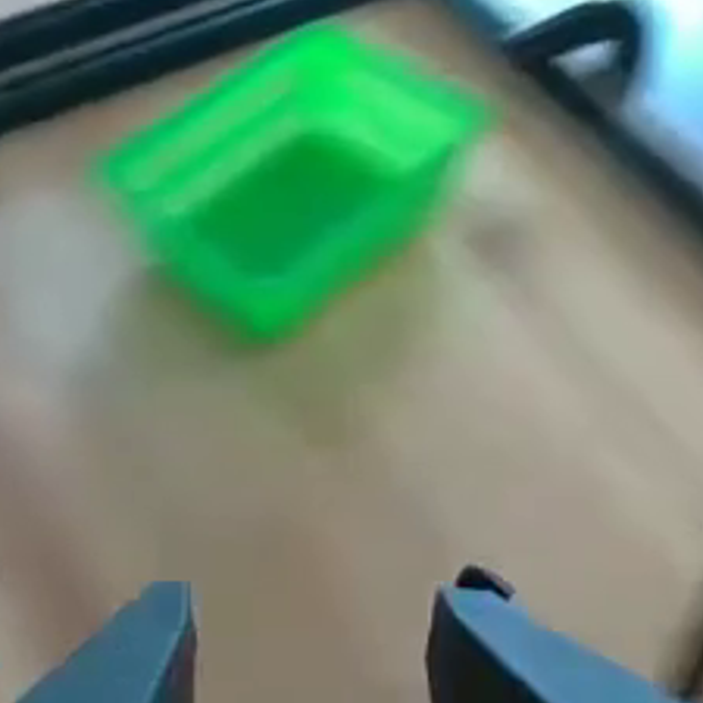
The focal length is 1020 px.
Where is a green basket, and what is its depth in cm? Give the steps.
Pixel: (276, 182)
Edge pixels: (167, 267), (421, 73)
Span in the image = √((421 - 167)² + (267 - 73)²) = 320 px
Actual span ≈ 15.5 cm
Depth = focal length × actual span / span in the image = 1020 × 15.5 / 320 = 49.4 cm
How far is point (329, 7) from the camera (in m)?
0.620
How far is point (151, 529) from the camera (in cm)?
42.3
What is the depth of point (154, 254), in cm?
50.7
